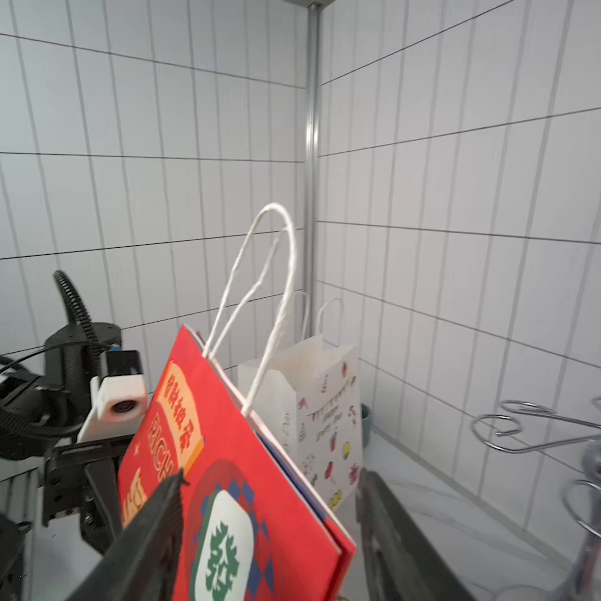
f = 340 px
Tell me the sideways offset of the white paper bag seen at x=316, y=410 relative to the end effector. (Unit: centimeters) Right by 7.1 centimeters.
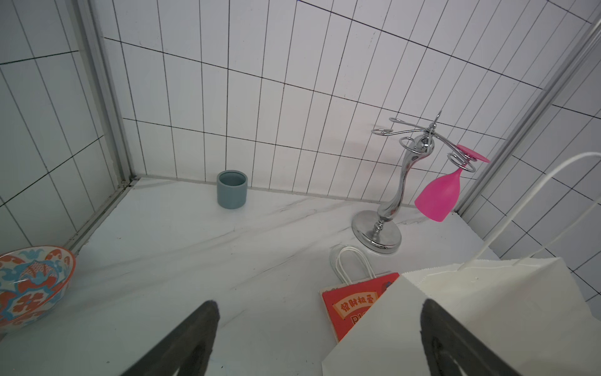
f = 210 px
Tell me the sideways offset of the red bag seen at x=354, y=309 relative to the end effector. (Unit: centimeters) Right by 8.4 centimeters.
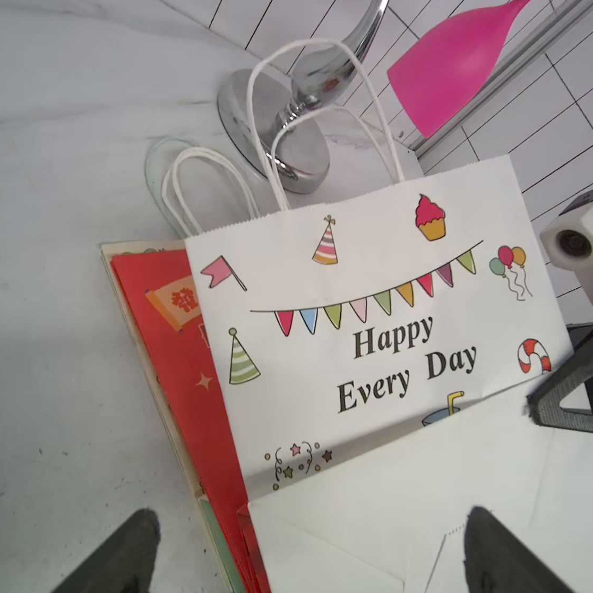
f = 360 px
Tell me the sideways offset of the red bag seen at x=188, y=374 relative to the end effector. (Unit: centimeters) Left by 7.0 centimeters.
